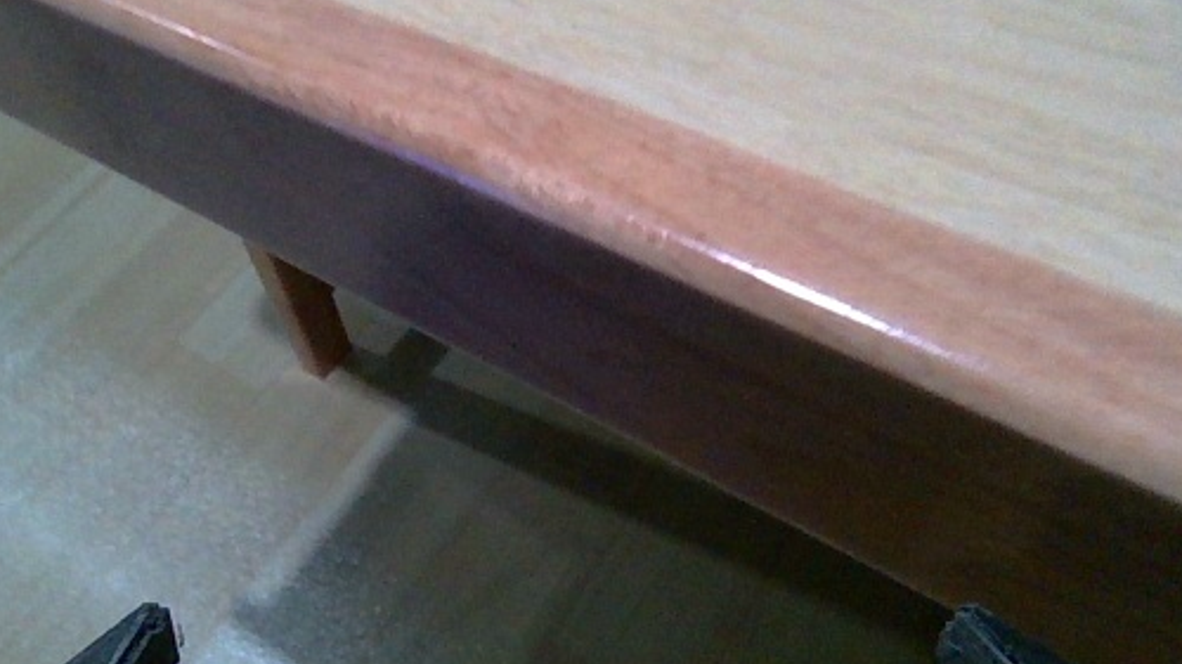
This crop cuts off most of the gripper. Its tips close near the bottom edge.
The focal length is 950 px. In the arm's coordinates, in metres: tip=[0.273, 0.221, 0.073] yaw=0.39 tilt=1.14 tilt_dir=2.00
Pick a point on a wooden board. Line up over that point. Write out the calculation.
Wooden board: at (663, 185)
Spot straight below the gripper: (547, 647)
Gap right in the image ≈ 0.016 m
Gap up in the image ≈ 0.051 m
Image right, in the arm's axes = (cos(yaw), sin(yaw)) = (cos(0.39), sin(0.39)) = (0.925, 0.380)
Image up, in the arm's axes = (-sin(yaw), cos(yaw)) = (-0.380, 0.925)
Move = gap right × image right + gap up × image up = 0.016 × (0.925, 0.380) + 0.051 × (-0.380, 0.925) = (-0.005, 0.053) m
Goal = tip + move = (0.273, 0.221) + (-0.005, 0.053) = (0.268, 0.274) m
Length of the move = √((-0.005)² + 0.053²) = 0.053 m
Already lined up (within 0.02 m)? 0.053 ≥ 0.02, so no
